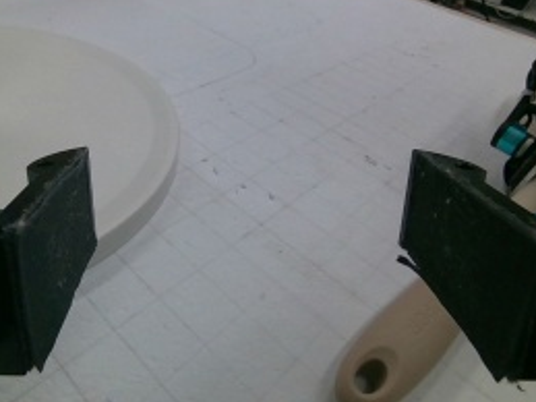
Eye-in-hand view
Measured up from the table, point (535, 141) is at three centimetres.
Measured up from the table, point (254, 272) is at zero centimetres.
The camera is fourteen centimetres above the table.
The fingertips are seven centimetres off the table.
